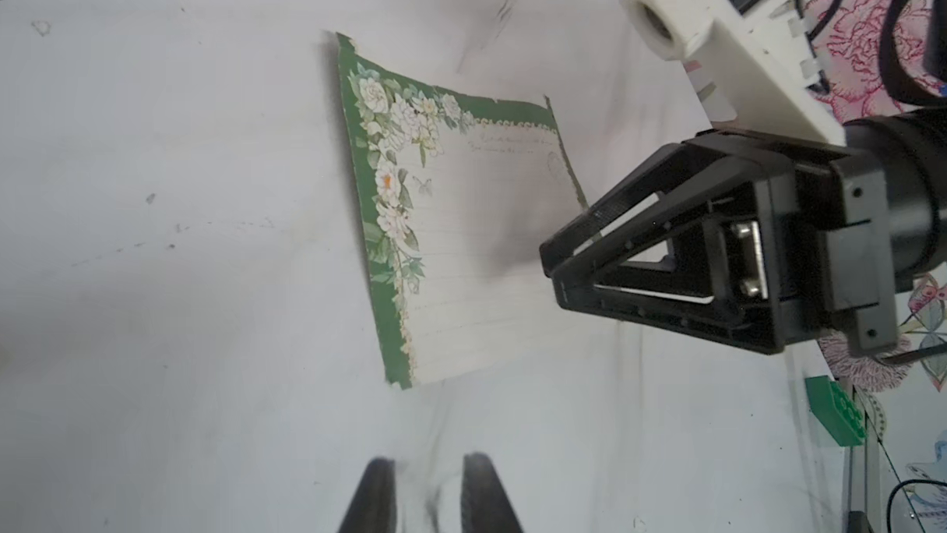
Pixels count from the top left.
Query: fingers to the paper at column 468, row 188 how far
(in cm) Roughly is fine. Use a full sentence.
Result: The Euclidean distance from the gripper fingertips to the paper at column 468, row 188 is 16 cm.
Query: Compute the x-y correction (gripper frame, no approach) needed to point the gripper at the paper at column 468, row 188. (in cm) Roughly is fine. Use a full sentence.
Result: To line the gripper up with the paper at column 468, row 188 in its own frame, it should move 2 cm to the right and 2 cm down.
